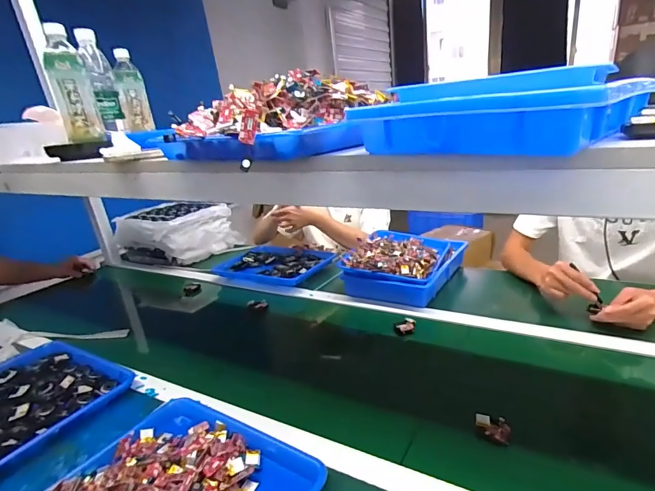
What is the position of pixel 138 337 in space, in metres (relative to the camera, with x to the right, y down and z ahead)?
(-0.717, 0.360, 1.580)

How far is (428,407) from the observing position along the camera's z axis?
29.02 inches

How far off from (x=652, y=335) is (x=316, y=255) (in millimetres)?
864

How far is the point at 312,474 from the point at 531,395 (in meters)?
0.456

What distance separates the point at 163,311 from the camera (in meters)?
1.594

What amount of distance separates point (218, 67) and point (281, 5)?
2.168 ft

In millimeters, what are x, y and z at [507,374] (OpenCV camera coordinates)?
(343, 247, 711)

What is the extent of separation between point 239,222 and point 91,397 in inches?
35.57

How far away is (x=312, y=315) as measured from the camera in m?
1.328

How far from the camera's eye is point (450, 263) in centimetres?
101.2

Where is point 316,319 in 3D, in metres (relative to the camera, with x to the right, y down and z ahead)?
(-0.031, 0.253, 1.336)

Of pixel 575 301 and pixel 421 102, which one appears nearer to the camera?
pixel 421 102

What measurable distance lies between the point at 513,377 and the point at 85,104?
91.3 centimetres

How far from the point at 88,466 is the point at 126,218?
0.951 m

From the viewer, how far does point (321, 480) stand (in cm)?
48.6

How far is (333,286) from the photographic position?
1152 millimetres

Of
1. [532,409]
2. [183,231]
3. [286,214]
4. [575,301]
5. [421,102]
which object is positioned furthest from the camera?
[183,231]

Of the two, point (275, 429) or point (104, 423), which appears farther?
point (275, 429)

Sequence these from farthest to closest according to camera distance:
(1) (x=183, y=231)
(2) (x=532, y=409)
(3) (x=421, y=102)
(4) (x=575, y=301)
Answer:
1. (1) (x=183, y=231)
2. (4) (x=575, y=301)
3. (2) (x=532, y=409)
4. (3) (x=421, y=102)

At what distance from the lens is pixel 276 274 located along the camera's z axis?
1.145 m

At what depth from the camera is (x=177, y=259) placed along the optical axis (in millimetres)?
1321

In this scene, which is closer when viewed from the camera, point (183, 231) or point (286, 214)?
point (286, 214)

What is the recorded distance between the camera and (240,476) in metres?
0.521
